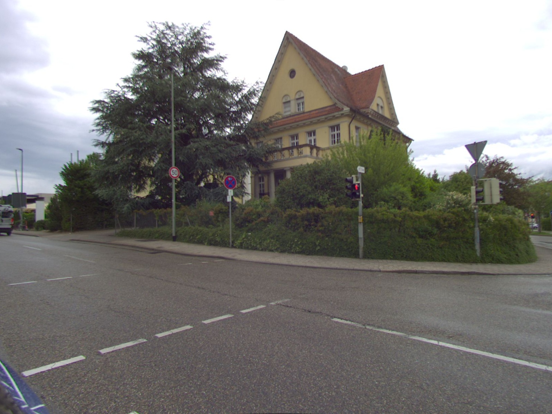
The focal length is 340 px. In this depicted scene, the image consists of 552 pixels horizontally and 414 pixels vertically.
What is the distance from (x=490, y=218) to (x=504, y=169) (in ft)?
34.4

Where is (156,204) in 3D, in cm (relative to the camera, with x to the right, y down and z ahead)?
(-864, -19, 2502)

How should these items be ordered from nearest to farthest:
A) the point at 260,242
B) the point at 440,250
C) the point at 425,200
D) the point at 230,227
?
the point at 440,250 → the point at 260,242 → the point at 230,227 → the point at 425,200

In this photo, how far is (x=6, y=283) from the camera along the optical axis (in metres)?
7.52

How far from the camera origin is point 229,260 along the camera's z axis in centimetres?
1218

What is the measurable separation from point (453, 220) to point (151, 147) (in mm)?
16970

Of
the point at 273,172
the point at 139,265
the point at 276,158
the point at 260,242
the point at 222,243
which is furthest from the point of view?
the point at 276,158

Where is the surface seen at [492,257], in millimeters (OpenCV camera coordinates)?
(7914, 1808, 12424)

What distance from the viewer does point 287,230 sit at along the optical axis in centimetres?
1397

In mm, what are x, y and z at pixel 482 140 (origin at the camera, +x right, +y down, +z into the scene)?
(7492, -2333, 12341)

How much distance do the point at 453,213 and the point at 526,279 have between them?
374 cm

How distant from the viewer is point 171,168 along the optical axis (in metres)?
21.1

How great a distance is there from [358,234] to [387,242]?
41.8 inches

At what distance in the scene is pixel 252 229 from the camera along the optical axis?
14933mm

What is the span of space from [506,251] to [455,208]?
2.57 m

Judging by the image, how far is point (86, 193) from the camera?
1147 inches

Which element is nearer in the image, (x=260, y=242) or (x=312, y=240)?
(x=312, y=240)

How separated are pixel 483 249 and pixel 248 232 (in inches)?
358

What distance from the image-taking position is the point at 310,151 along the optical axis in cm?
2726

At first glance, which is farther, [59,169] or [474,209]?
[59,169]

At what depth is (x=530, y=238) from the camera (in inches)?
582

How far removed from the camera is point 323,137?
2805 cm
